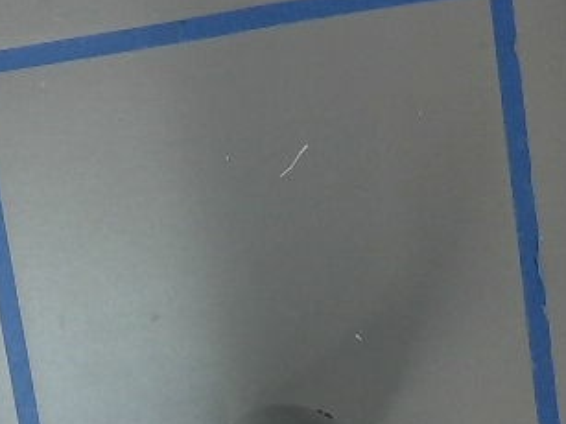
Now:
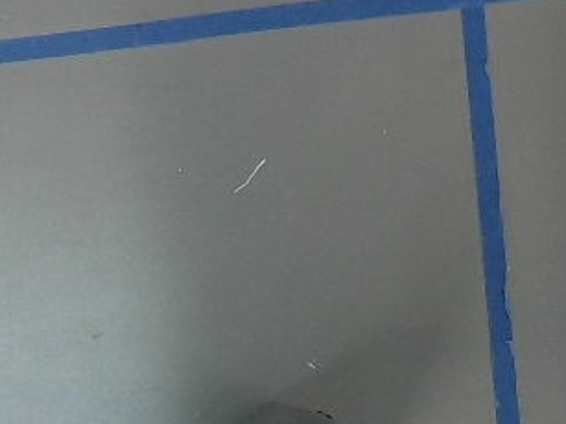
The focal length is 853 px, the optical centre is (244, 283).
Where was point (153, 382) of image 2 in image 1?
[211, 358]
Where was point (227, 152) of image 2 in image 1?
[272, 139]
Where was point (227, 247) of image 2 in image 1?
[275, 230]
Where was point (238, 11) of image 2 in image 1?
[277, 5]
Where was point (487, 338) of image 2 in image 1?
[523, 304]
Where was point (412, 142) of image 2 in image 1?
[446, 122]
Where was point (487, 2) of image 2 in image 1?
out of view
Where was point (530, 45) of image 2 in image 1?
[556, 24]
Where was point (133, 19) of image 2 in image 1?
[177, 16]
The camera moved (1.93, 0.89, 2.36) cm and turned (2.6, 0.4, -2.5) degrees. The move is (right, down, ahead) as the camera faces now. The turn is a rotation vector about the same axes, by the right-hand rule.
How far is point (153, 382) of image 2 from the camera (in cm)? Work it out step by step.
Same point in image 1: (211, 358)
Lens distortion: small
With the camera's turn undone = (211, 358) rotated by (-2.6, -0.4, 2.5) degrees = (201, 396)
Shift in x = 201 - 153 = 48 px
Pixels from centre = 201 - 244 = -43 px
Depth = (focal length × move right - pixels from centre × move ahead) / shift = (853 × 1.93 - (-43) × 2.36) / 48 = (1646.29 - (-101.48)) / 48 = 1747.77 / 48 = 36.4 cm
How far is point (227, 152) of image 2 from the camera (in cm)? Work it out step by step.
Same point in image 1: (272, 139)
Lens distortion: small
With the camera's turn undone = (272, 139) rotated by (-2.6, -0.4, 2.5) degrees = (271, 180)
Shift in x = 271 - 227 = 44 px
Pixels from centre = 271 - 244 = 27 px
Depth = (focal length × move right - pixels from centre × move ahead) / shift = (853 × 1.93 - 27 × 2.36) / 44 = (1646.29 - 63.72) / 44 = 1582.57 / 44 = 36.0 cm
